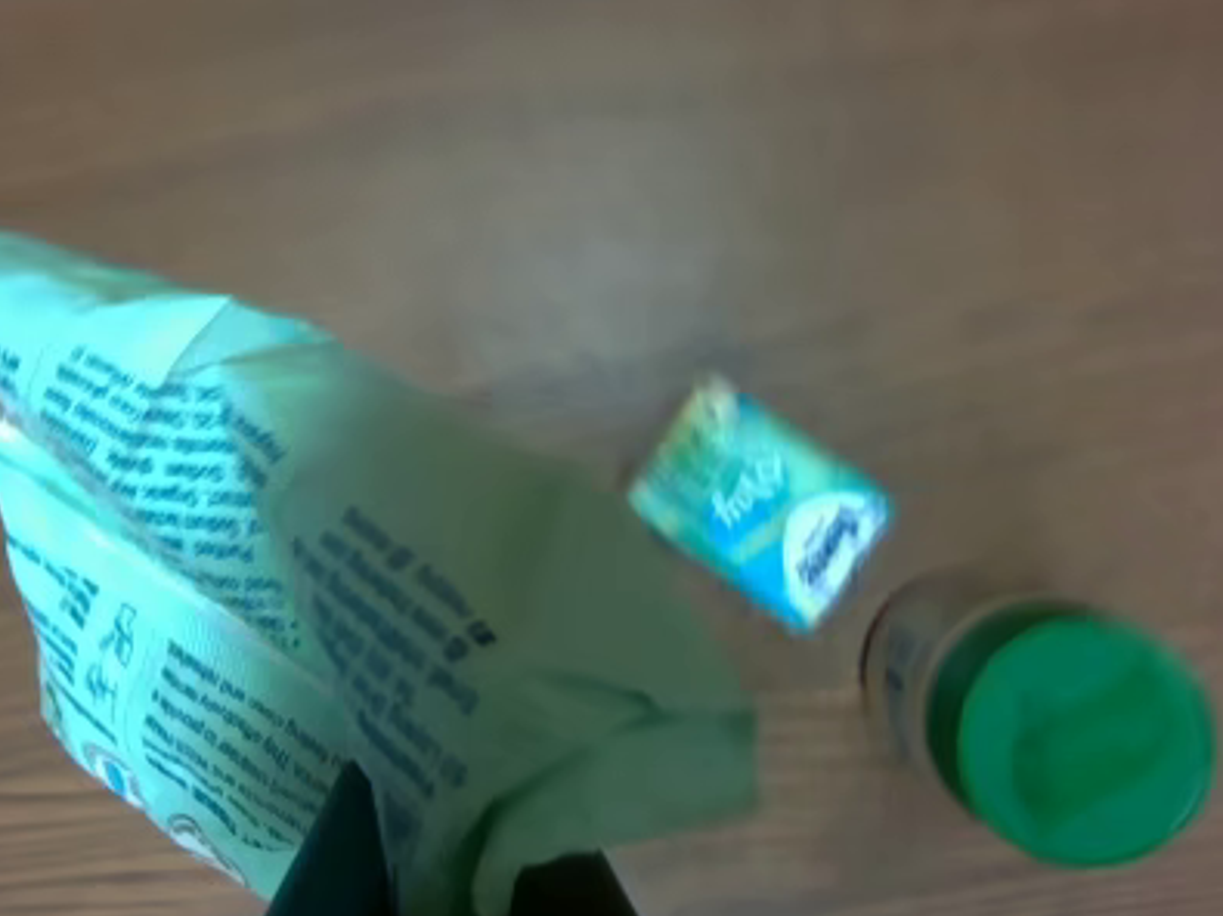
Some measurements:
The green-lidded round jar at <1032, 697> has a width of 6 cm.
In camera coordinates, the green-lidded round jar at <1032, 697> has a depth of 26 cm.
